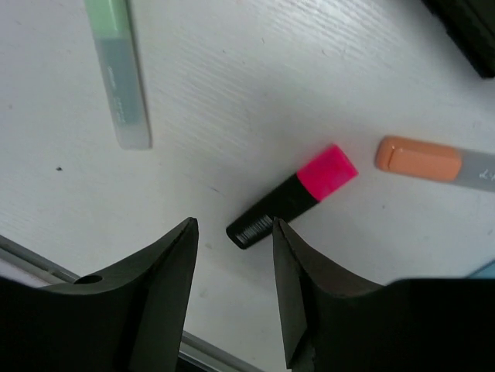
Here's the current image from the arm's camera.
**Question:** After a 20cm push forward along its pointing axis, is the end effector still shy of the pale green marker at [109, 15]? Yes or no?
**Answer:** No

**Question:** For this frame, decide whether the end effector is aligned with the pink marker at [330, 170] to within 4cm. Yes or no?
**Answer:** No

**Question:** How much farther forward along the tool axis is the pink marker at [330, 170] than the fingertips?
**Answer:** 56mm

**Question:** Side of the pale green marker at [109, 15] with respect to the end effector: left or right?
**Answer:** Left

